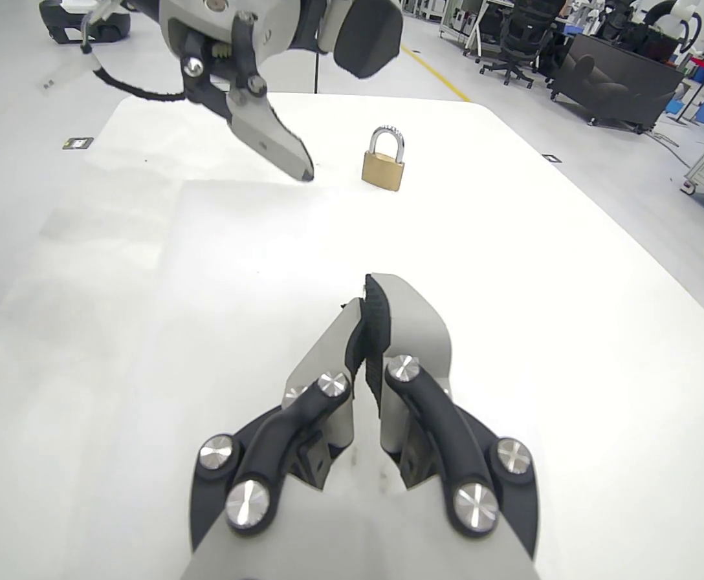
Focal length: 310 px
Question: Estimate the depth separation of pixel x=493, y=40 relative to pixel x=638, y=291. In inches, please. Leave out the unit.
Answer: 157.0

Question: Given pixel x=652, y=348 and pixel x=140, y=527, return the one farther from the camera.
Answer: pixel x=652, y=348

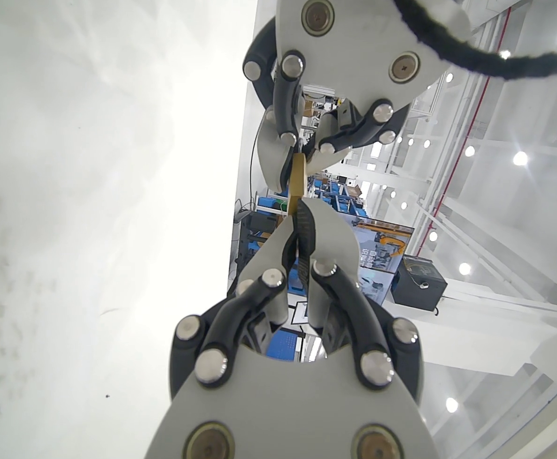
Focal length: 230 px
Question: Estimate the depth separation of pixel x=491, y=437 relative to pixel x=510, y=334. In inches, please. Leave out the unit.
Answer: 26.2

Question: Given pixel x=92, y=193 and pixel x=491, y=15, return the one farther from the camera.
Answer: pixel x=491, y=15

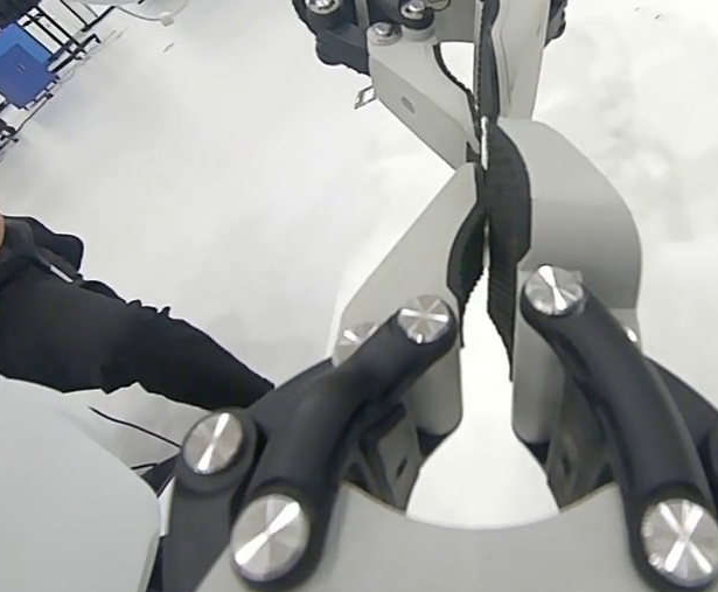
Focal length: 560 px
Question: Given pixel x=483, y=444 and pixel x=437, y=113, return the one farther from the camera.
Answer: pixel x=483, y=444

